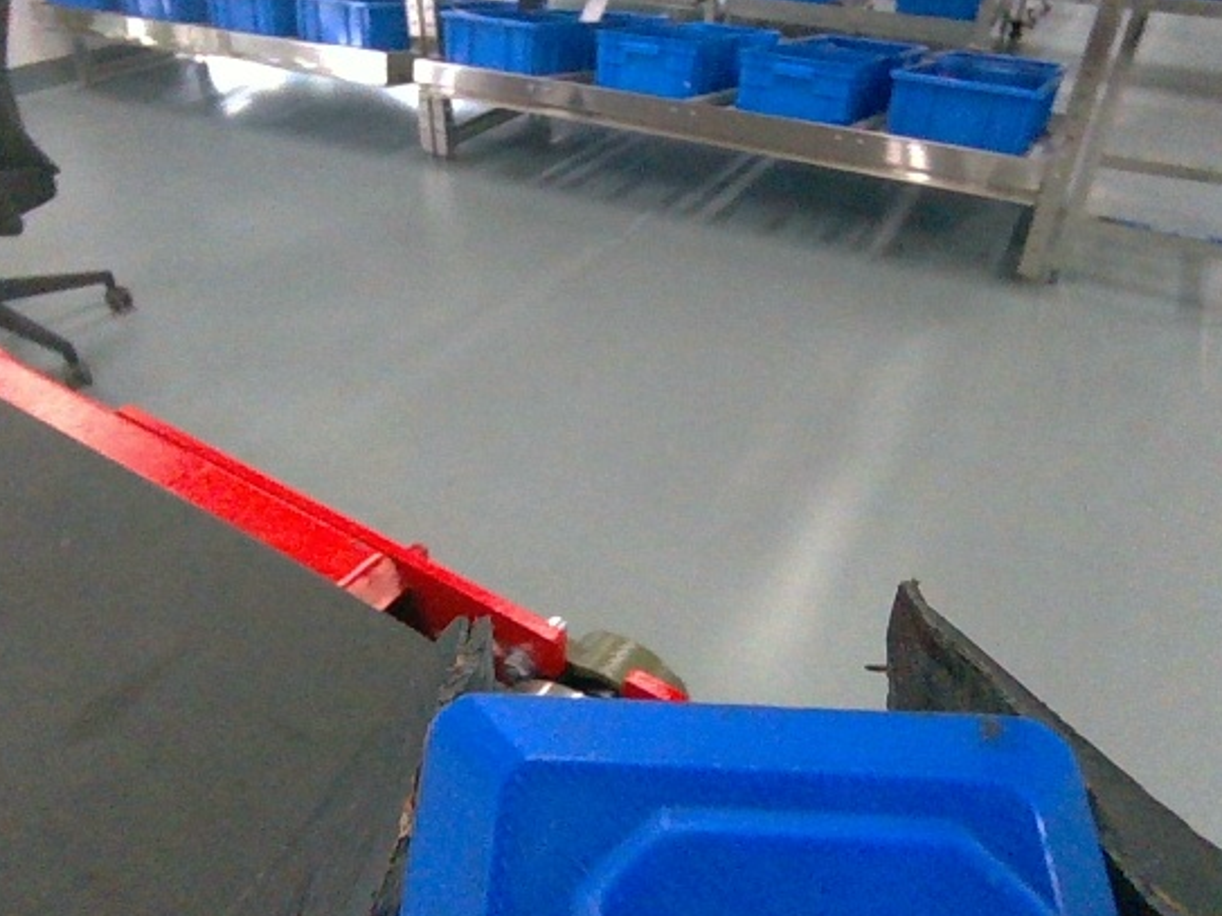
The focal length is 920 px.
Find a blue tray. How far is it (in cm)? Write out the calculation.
Pixel: (592, 829)
Opposite edges: (417, 829), (1092, 829)
Apparent size = 1092 - 417 = 675 px
Physical size ~ 4.7 cm
Distance from the camera = focal length * physical size / apparent size = 920 * 4.7 / 675 = 6.4 cm
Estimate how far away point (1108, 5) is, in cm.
208.1
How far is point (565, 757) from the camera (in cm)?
6.2
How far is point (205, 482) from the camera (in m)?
0.492
